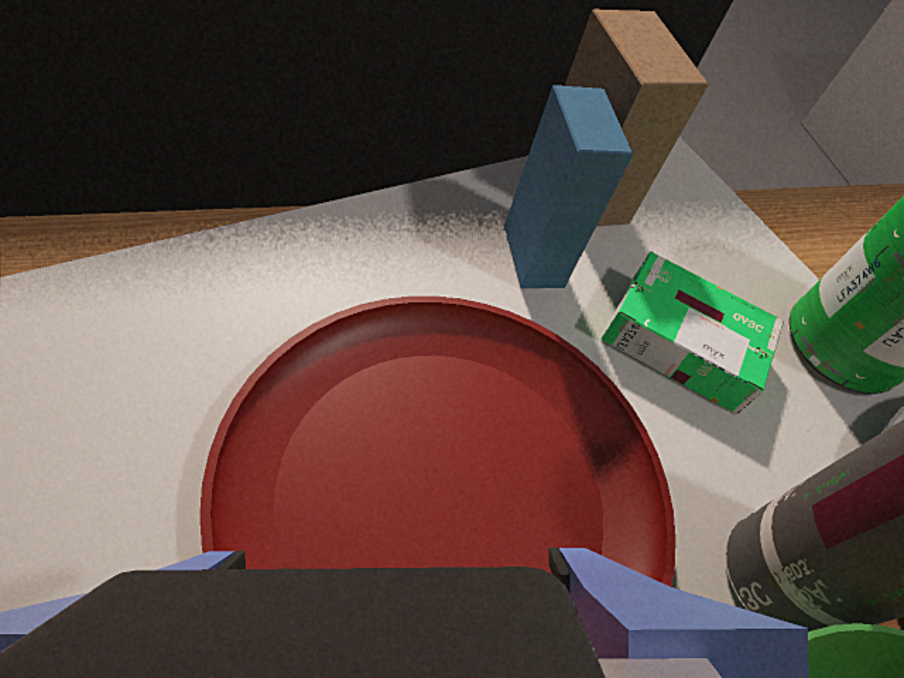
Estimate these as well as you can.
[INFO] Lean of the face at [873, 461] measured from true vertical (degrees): 0
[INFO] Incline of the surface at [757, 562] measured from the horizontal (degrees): 90
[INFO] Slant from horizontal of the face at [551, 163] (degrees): 90
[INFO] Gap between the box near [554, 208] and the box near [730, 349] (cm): 3
